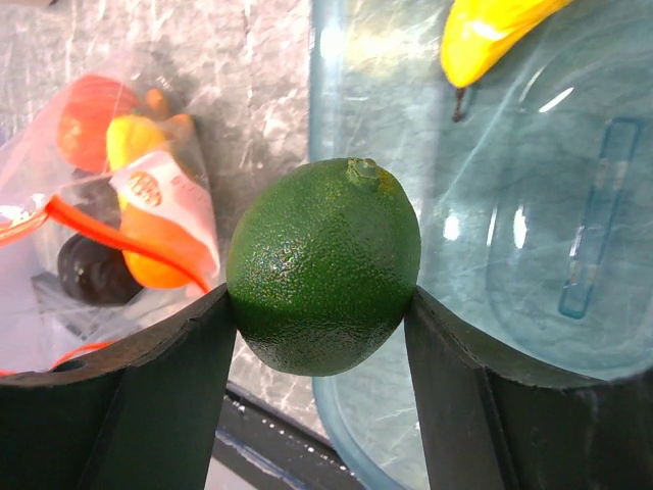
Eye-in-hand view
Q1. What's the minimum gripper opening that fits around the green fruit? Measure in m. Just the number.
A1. 0.062

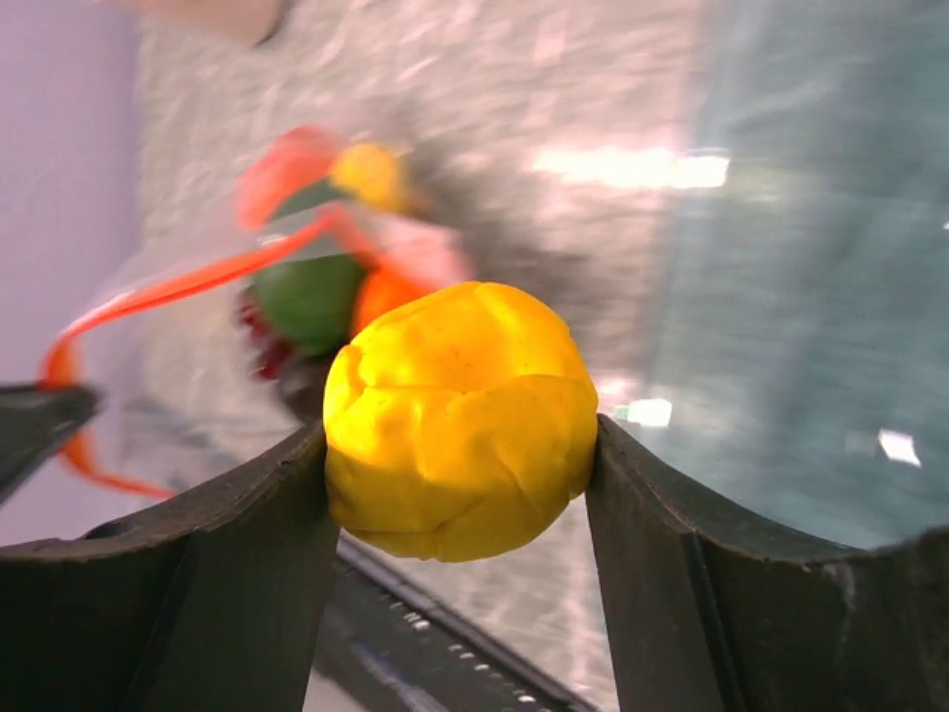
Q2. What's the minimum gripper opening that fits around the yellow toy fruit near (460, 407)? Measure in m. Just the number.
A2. 0.057

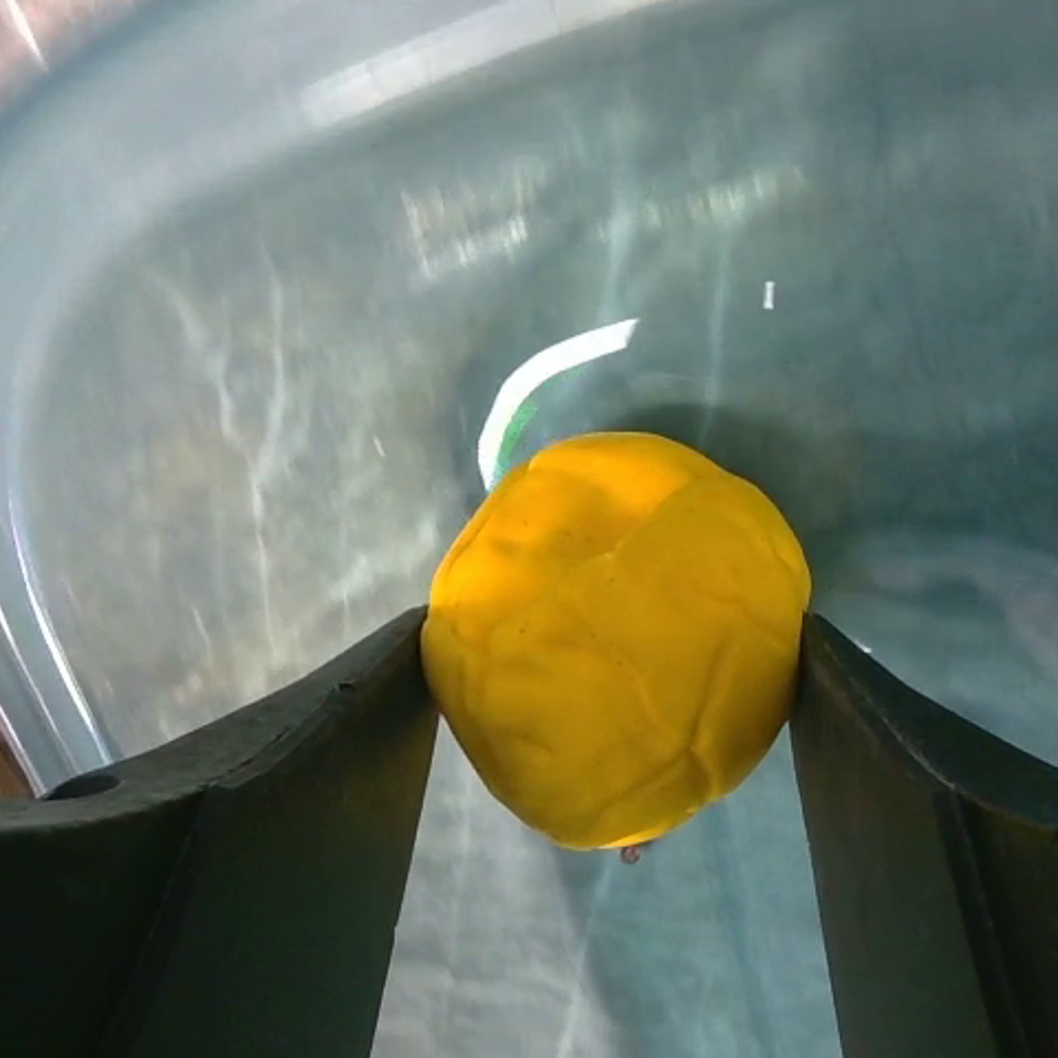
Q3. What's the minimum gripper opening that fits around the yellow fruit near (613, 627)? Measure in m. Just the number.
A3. 0.057

